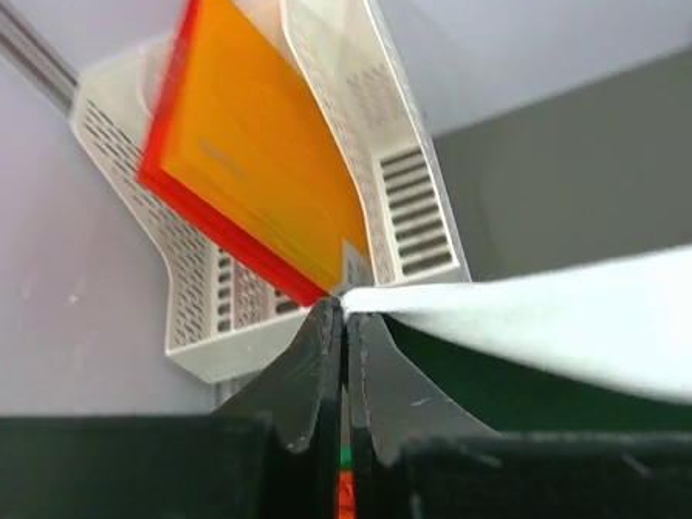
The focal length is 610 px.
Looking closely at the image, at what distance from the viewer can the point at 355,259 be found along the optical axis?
2.083ft

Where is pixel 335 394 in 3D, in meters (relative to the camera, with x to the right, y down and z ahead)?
(-0.002, 0.019, 0.089)

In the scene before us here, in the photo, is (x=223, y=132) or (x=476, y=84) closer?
(x=223, y=132)

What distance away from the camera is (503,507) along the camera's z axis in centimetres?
3.2

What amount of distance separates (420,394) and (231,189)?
414 mm

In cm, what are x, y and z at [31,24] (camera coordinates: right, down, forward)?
(-31.5, -23.6, 58.9)

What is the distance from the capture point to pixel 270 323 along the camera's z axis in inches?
24.47

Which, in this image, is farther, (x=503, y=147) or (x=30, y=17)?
(x=503, y=147)

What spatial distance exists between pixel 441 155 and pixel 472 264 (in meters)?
0.17

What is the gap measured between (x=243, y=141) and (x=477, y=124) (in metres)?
0.36

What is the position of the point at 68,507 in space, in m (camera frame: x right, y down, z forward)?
(-0.015, 0.013, 0.032)

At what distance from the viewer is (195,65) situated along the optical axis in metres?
0.50

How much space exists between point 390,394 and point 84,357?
55.6 cm

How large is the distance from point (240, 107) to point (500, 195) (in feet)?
1.06

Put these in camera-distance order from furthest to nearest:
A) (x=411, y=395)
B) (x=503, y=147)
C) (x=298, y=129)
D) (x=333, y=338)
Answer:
(x=503, y=147) → (x=298, y=129) → (x=333, y=338) → (x=411, y=395)

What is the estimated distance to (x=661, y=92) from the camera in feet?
2.25

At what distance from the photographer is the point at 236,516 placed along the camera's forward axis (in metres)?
0.03

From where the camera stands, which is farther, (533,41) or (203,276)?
(203,276)

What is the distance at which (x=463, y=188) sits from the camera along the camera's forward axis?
726 mm

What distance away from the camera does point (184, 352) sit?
652mm

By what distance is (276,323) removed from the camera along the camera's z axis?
622mm

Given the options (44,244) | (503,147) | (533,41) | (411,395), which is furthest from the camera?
(503,147)

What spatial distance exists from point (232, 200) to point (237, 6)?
237 mm
